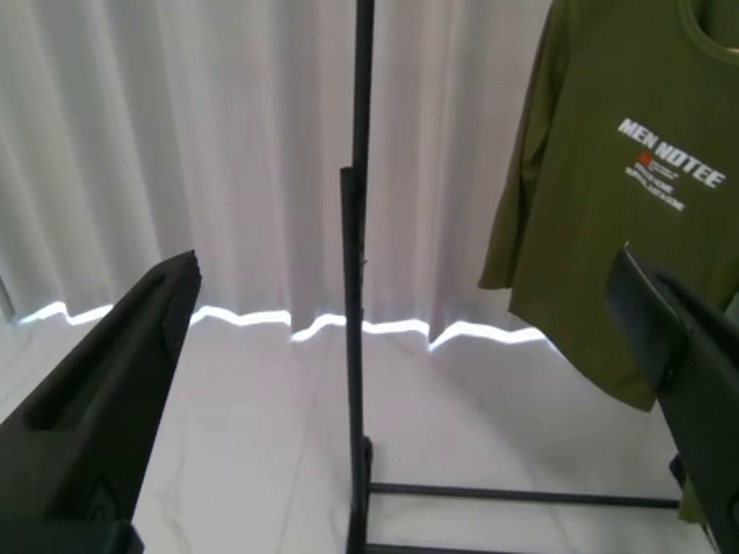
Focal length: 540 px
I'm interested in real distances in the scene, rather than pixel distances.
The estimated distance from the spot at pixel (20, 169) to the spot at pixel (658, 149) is 1.50 m.
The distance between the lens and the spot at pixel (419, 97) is 1.33 m.
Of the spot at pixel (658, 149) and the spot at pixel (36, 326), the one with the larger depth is the spot at pixel (36, 326).
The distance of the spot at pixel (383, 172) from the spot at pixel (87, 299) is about 1.01 m.
